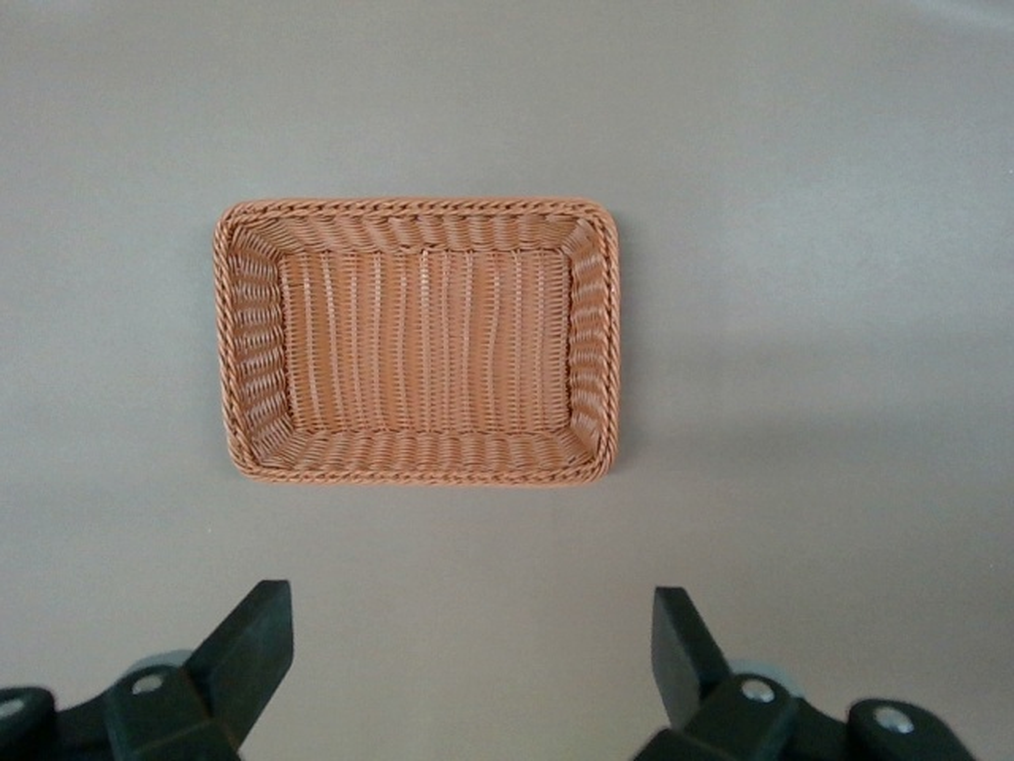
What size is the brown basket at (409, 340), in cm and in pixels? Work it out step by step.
Real size: about 34.4 cm
Edges: (219, 341), (617, 341)
Size in pixels = 617 - 219 = 398 px
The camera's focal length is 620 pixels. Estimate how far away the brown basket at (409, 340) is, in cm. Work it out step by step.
Distance = focal length * real size / size in pixels = 620 * 34.4 / 398 = 53.6 cm
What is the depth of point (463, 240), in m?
0.56
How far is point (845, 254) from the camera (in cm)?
57.2
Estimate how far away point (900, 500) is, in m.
0.60
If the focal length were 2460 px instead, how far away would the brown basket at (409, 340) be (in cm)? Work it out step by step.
Distance = focal length * real size / size in pixels = 2460 * 34.4 / 398 = 212.6 cm
